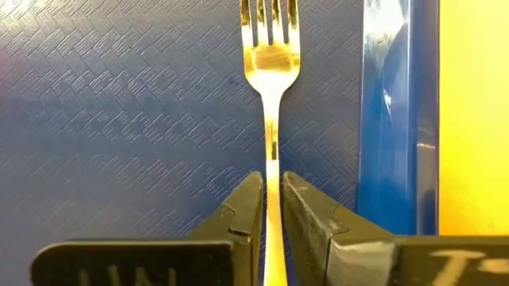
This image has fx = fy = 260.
[request] Alignment to the fork, two components please: lateral and vertical.
[reply] 2 mm left, 50 mm up
[request] How far is the fork beyond where the jaws currently end, along the gripper axis?
[reply] Around 31 mm
